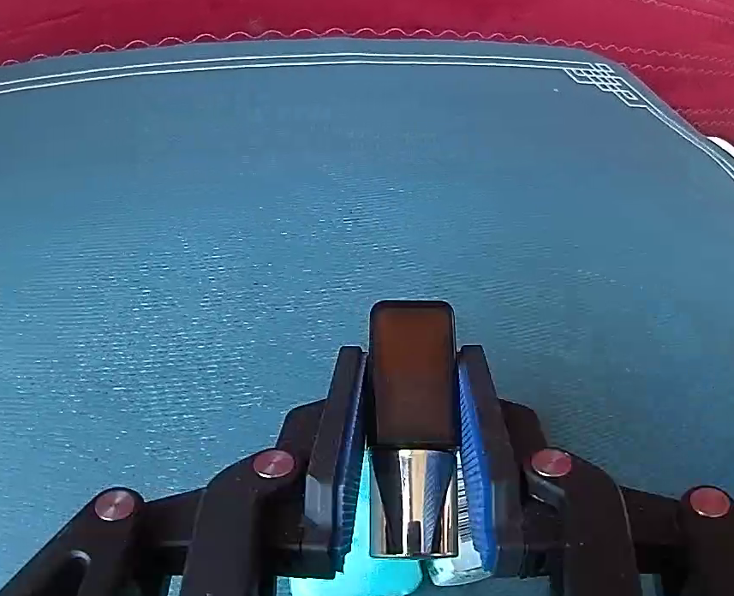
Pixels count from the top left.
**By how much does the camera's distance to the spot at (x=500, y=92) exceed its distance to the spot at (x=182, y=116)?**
3.2 inches.

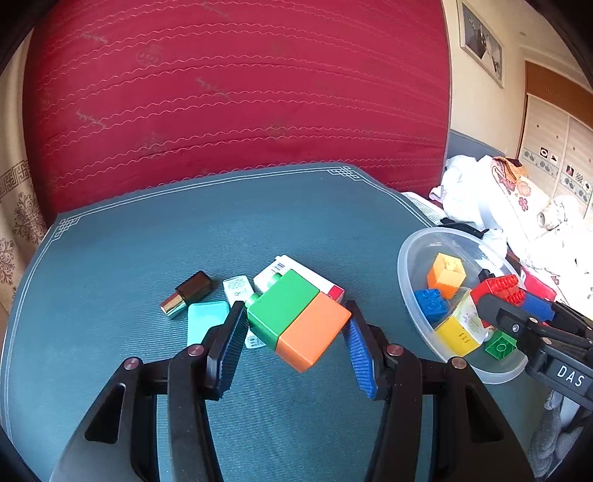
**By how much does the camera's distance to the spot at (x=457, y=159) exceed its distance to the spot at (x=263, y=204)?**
26.5 inches.

